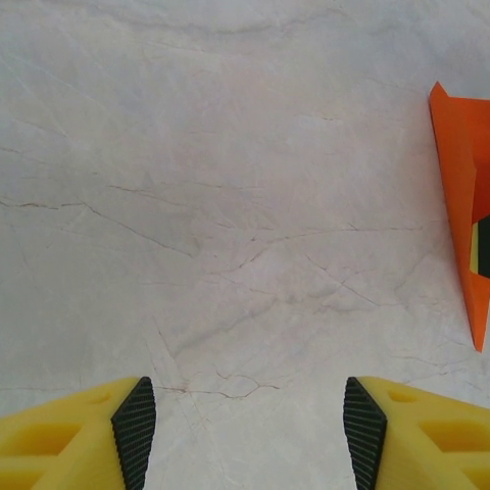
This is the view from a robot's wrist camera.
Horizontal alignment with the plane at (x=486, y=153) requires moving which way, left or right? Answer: right
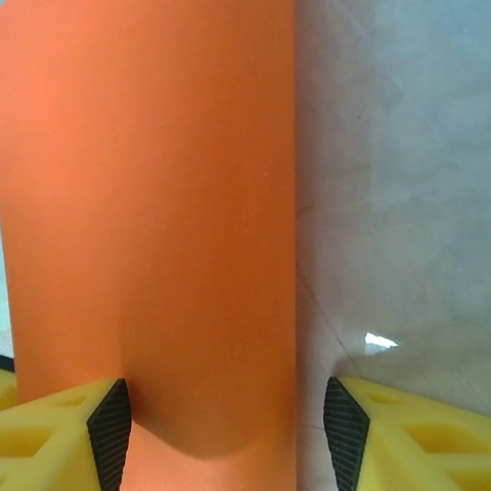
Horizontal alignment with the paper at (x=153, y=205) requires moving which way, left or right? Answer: left
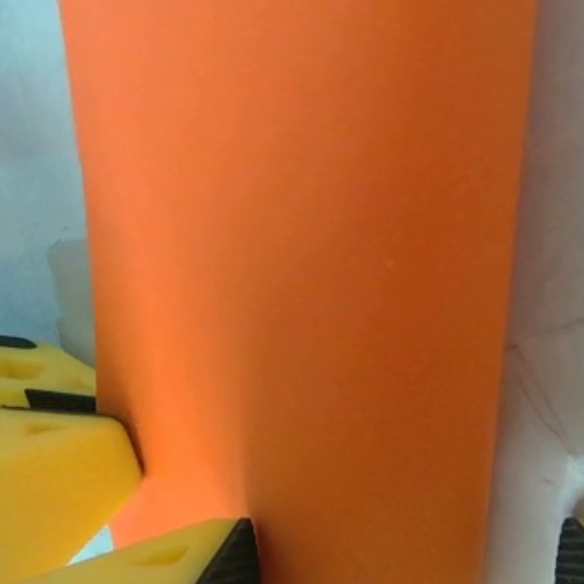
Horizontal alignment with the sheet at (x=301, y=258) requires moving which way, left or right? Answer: left
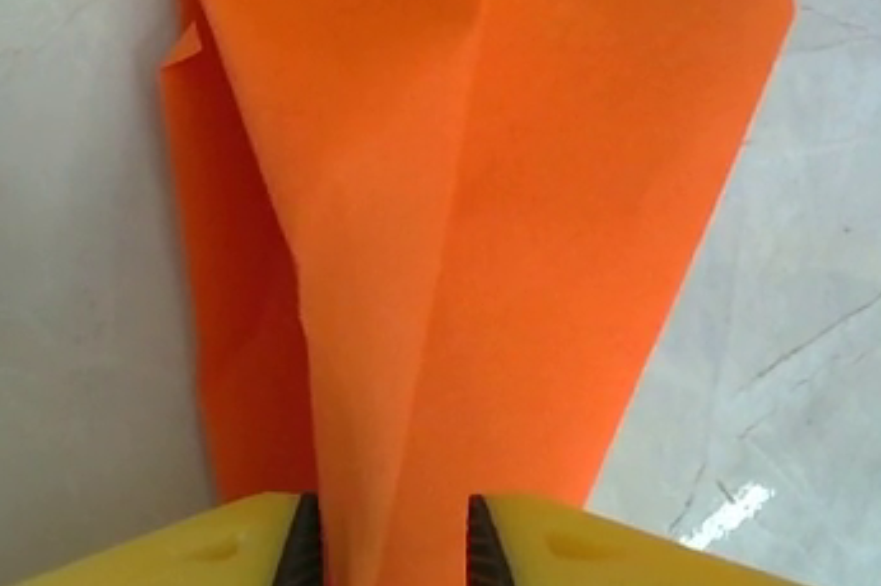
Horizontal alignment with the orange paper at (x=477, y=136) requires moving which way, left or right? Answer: right
